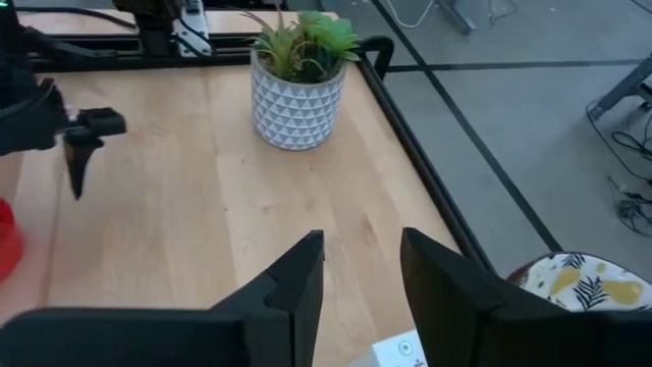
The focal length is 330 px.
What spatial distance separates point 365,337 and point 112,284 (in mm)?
282

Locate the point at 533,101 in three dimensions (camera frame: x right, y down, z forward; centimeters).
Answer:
(140.6, -56.9, 223.7)

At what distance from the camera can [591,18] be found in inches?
127.21

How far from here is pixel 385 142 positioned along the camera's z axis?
56.4 centimetres

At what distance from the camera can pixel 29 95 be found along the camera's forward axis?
0.905 ft

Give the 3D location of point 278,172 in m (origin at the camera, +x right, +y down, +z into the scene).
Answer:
(-0.071, -0.017, 0.484)

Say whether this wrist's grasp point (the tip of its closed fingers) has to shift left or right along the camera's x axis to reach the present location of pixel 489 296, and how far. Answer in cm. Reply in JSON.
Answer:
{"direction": "right", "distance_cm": 2.1}

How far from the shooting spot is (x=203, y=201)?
1.420 ft

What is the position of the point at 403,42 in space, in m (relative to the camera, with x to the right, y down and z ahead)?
(0.562, -1.046, 2.417)

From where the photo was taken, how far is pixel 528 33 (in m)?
2.854

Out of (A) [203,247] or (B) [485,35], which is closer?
(A) [203,247]

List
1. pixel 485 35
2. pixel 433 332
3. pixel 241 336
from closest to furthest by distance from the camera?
pixel 241 336, pixel 433 332, pixel 485 35

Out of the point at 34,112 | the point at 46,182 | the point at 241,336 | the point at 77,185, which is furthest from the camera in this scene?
the point at 46,182

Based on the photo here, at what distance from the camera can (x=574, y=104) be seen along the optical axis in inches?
90.65

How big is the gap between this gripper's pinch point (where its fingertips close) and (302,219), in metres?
0.340

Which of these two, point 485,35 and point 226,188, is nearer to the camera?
point 226,188

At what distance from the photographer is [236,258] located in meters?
0.397

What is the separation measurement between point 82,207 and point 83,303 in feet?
0.395

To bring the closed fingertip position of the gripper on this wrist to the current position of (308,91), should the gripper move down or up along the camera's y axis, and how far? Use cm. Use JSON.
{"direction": "up", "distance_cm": 13.7}

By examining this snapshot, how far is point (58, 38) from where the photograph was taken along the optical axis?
1.747 ft

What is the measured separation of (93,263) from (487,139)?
78.42 inches

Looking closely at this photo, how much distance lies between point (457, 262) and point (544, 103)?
2671 mm

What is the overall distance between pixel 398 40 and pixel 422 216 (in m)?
2.269

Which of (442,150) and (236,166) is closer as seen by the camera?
(236,166)

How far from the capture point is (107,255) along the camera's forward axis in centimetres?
37.0

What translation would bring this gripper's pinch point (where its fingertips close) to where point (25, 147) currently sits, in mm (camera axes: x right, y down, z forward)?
(-259, -49, 160)

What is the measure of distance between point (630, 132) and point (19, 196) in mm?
3029
